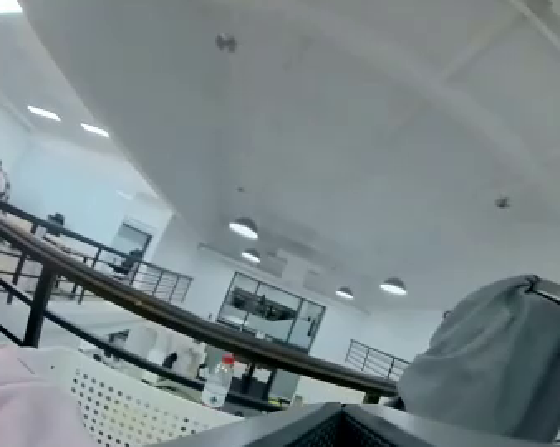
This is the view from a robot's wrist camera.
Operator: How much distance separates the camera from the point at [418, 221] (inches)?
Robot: 154.2
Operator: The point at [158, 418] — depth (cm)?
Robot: 30.6
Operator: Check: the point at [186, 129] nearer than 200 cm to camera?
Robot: no
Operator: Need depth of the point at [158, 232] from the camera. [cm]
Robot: 549.5
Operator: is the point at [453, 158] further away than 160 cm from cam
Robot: yes
